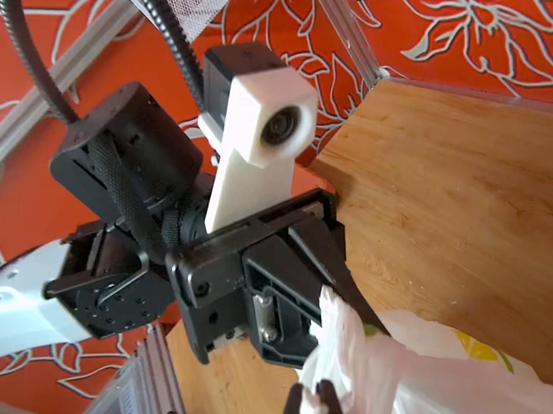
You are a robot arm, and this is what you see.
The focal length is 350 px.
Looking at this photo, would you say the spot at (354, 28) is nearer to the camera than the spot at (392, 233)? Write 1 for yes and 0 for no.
0
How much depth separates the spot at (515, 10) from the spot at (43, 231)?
22.1 centimetres
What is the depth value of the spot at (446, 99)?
61.4 centimetres
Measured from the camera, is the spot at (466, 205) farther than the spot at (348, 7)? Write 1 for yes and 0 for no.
0
